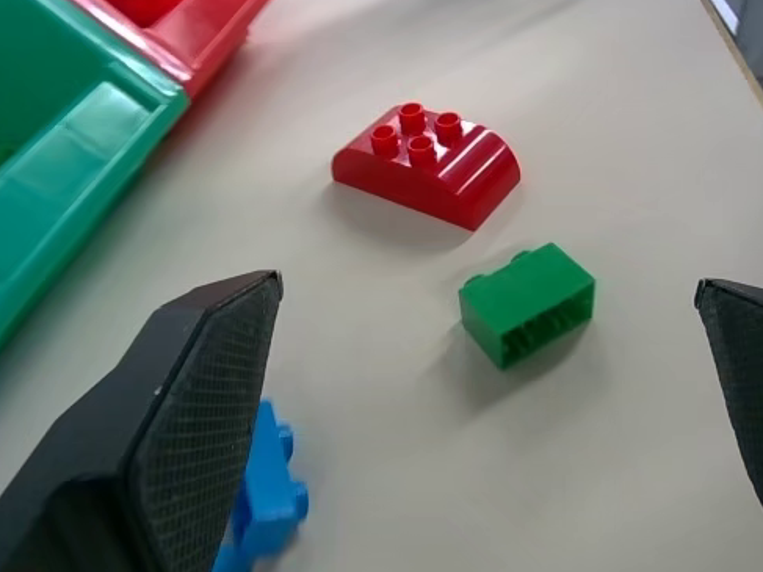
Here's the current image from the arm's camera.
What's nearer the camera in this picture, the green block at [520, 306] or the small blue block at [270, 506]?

the small blue block

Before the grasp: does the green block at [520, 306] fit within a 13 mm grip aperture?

No

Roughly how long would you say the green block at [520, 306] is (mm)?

It comes to about 35 mm.

